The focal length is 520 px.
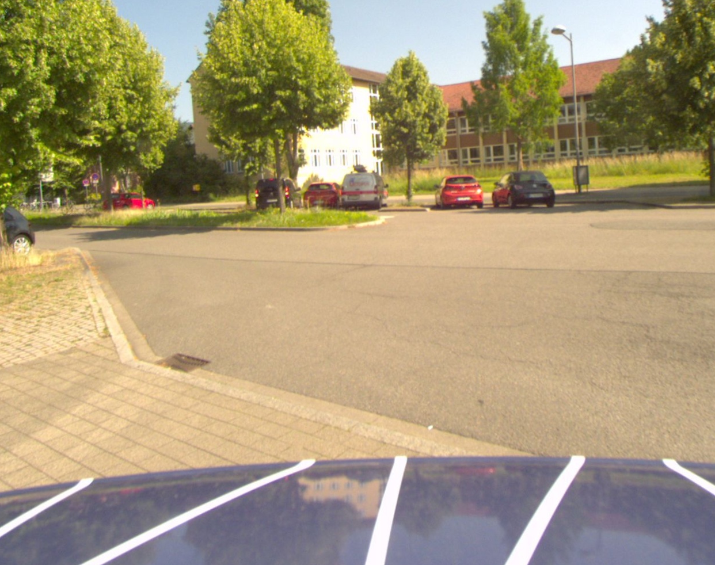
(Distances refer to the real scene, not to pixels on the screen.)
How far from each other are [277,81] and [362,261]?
7875mm

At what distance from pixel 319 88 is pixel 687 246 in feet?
38.8

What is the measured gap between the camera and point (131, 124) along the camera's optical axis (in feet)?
71.4

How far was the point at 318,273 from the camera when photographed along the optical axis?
384 inches

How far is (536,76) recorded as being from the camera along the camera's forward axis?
34.7m

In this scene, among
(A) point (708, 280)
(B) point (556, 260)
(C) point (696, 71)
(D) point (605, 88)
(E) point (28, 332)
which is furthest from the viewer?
(D) point (605, 88)

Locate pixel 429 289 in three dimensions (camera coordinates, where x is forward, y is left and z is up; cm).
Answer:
(765, -108, -7)

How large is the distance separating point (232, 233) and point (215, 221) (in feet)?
8.07

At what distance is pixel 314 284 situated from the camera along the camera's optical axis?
346 inches

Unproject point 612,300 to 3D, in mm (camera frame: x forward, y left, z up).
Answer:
(6151, -3073, -208)

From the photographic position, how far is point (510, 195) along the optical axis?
19.0 metres

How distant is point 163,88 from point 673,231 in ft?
74.6

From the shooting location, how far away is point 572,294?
21.4 feet

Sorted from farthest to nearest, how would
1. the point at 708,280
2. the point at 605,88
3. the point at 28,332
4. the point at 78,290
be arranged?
the point at 605,88 > the point at 78,290 > the point at 28,332 > the point at 708,280

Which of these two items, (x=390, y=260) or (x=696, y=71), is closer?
(x=390, y=260)

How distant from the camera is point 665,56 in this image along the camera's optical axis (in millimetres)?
14872

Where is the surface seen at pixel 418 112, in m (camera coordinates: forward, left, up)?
(21.34, -2.65, 7.23)

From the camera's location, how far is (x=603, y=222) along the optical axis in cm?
1244

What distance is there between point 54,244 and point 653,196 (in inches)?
874

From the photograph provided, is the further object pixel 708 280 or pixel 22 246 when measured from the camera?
pixel 22 246

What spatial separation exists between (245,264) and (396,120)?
13044mm

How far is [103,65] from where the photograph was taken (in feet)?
35.2

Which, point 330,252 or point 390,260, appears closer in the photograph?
point 390,260
